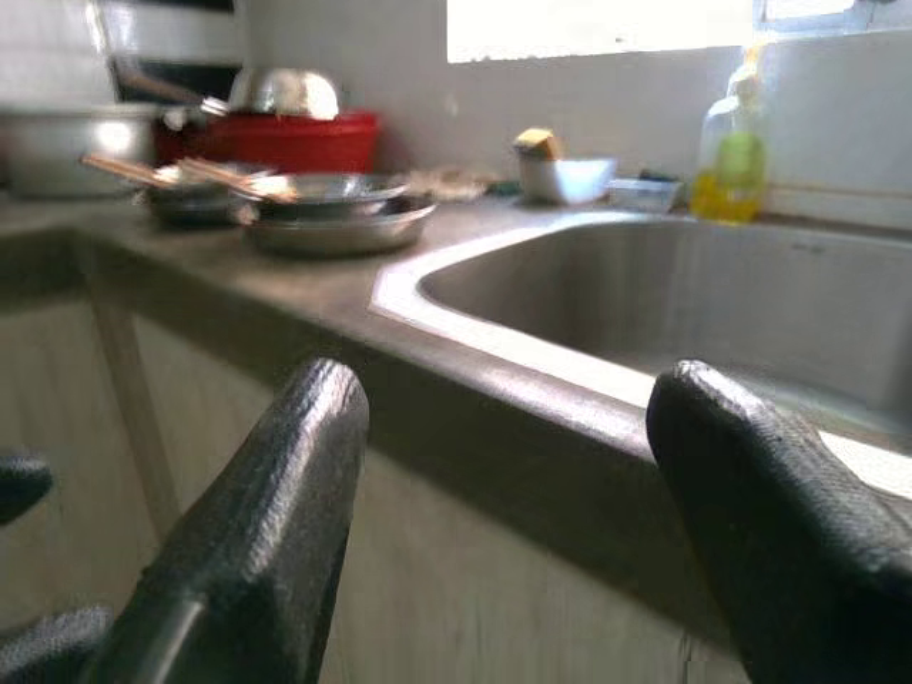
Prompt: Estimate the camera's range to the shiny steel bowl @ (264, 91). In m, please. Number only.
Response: 0.870

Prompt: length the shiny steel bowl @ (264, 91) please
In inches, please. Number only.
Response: 6.4

